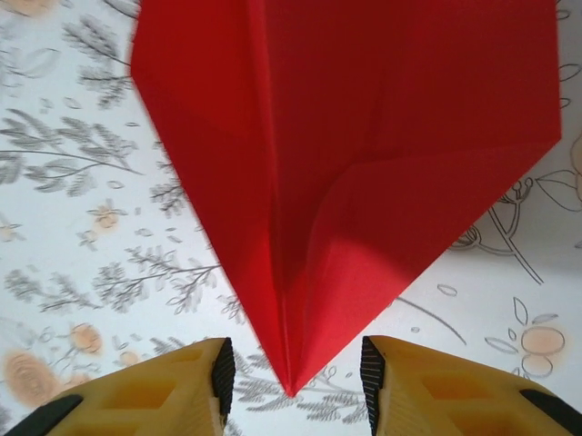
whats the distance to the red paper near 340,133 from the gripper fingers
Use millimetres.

64

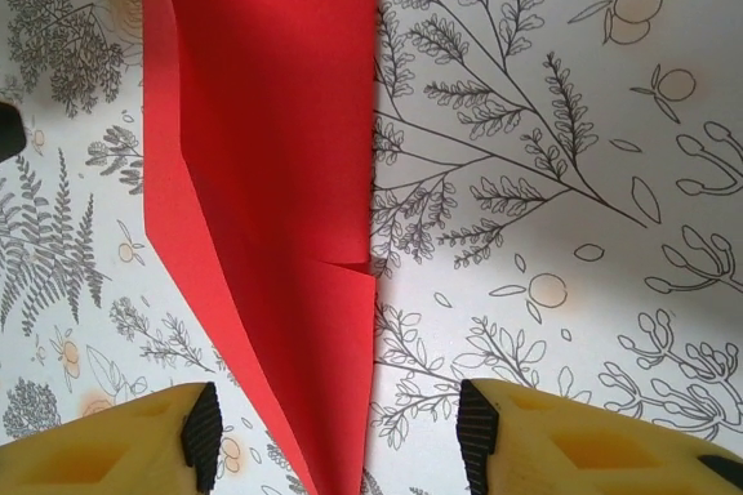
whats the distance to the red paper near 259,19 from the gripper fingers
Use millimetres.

115

